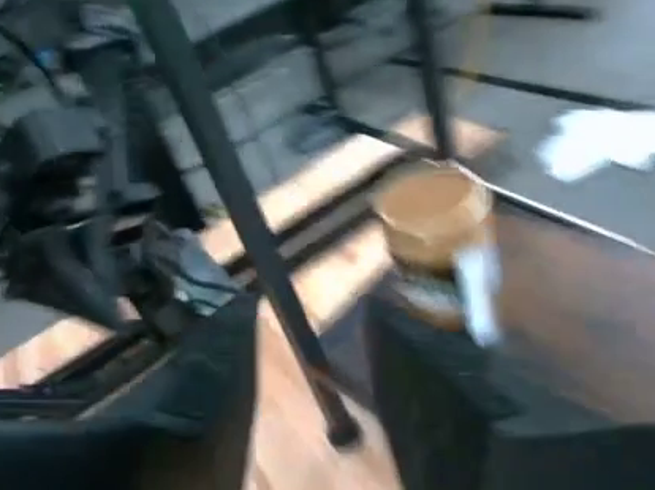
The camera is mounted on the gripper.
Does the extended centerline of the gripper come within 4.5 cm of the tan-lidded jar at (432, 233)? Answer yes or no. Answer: No
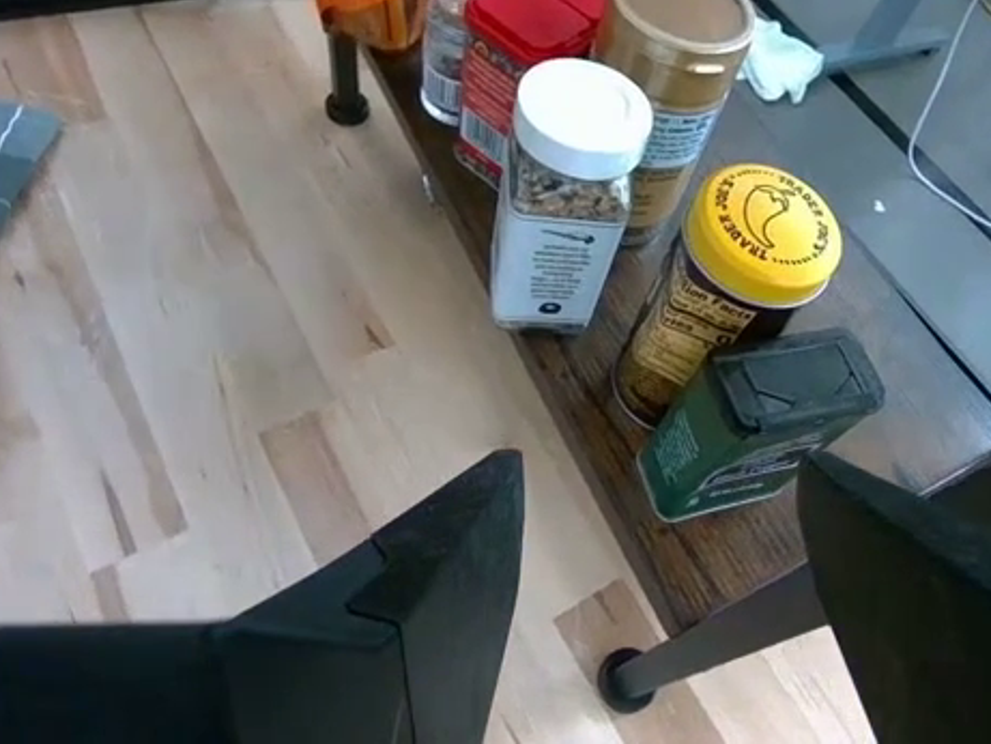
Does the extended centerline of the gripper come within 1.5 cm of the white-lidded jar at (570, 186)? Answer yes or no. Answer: No
